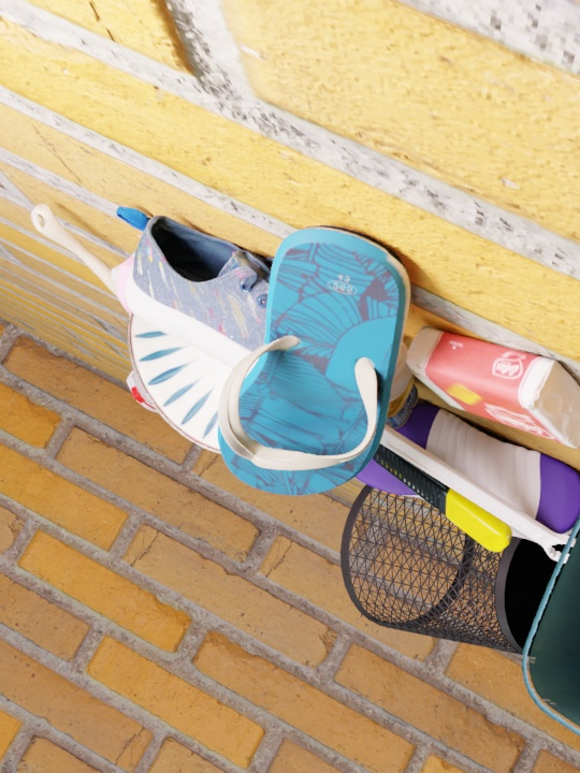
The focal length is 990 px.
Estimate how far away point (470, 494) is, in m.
0.827
